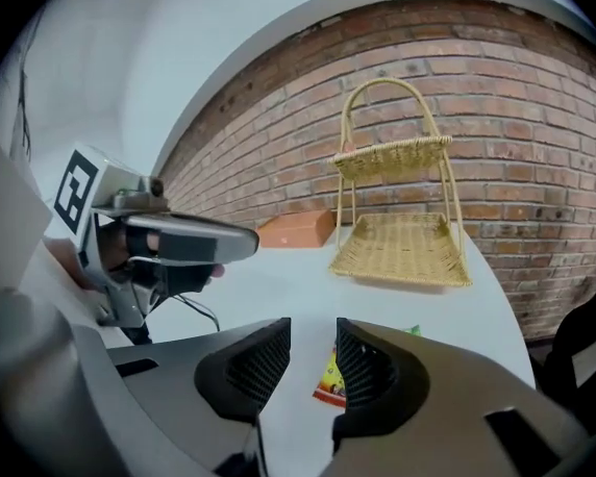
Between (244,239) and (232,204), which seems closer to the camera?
(244,239)

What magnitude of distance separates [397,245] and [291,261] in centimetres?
27.0

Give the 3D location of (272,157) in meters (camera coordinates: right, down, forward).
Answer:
(-0.101, -0.312, 0.571)

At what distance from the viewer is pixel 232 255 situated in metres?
0.12

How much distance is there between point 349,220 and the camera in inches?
20.64

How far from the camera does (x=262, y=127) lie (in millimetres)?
533

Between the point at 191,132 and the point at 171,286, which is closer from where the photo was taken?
the point at 171,286

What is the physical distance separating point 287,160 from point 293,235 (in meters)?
0.29

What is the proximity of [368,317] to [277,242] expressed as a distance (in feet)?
1.22

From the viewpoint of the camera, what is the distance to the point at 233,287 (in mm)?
387

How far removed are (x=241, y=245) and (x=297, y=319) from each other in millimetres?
180

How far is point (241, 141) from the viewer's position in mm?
609

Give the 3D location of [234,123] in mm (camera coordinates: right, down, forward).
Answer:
(-281, -502, 583)

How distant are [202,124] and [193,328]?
0.95 m

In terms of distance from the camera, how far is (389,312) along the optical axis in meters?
0.20

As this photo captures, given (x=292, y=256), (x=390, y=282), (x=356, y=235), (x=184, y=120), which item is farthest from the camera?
(x=184, y=120)

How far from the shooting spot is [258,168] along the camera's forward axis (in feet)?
2.05

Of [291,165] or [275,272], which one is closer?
[275,272]

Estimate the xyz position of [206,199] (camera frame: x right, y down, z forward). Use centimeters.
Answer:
(-59.8, -25.6, 95.0)

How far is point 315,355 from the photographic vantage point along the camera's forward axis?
0.580 feet

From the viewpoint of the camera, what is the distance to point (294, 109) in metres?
0.44

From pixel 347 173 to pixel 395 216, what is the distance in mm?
248

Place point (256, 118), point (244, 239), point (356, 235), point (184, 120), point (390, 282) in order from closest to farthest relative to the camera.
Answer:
point (244, 239), point (390, 282), point (356, 235), point (256, 118), point (184, 120)
